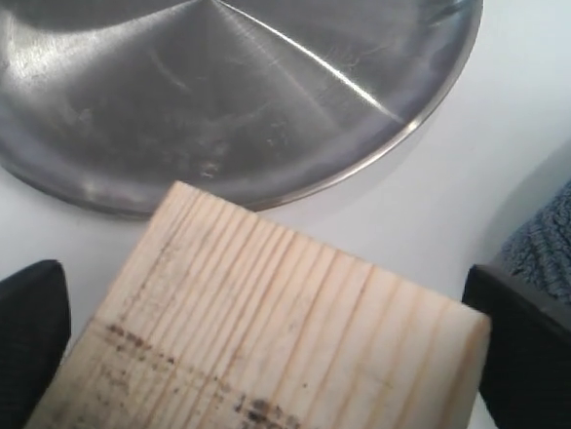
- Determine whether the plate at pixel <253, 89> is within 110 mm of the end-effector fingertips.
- No.
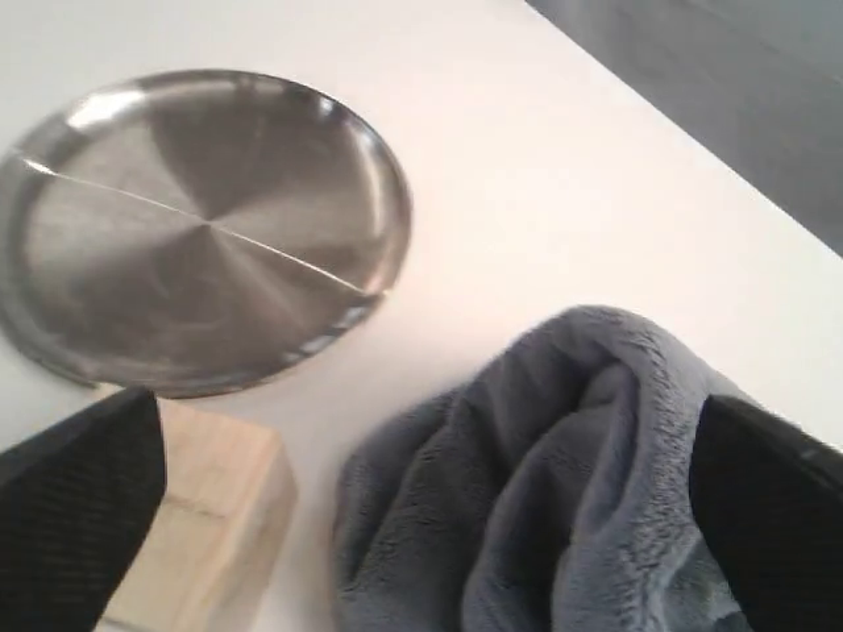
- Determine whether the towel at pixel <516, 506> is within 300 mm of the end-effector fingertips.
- Yes.
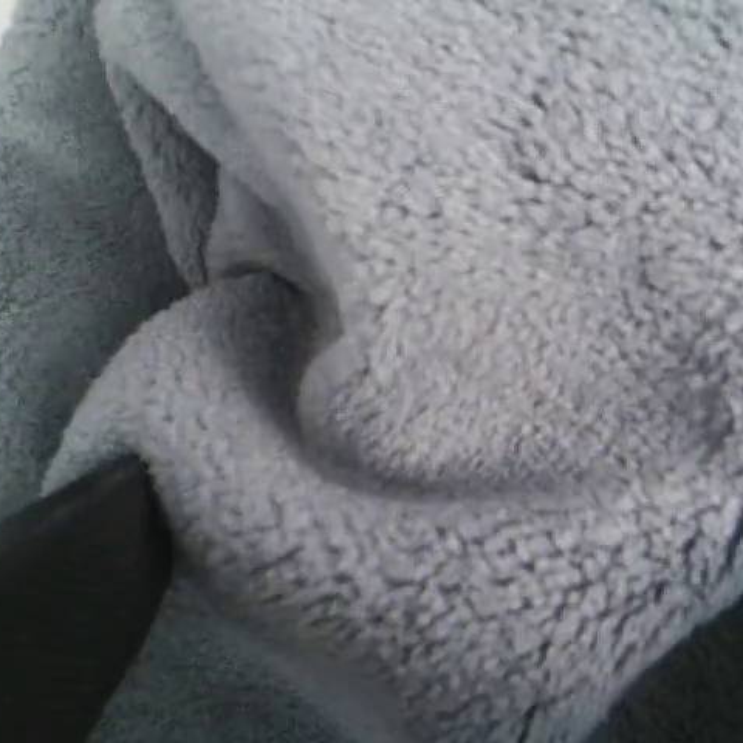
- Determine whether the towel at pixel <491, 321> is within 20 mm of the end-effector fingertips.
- No.
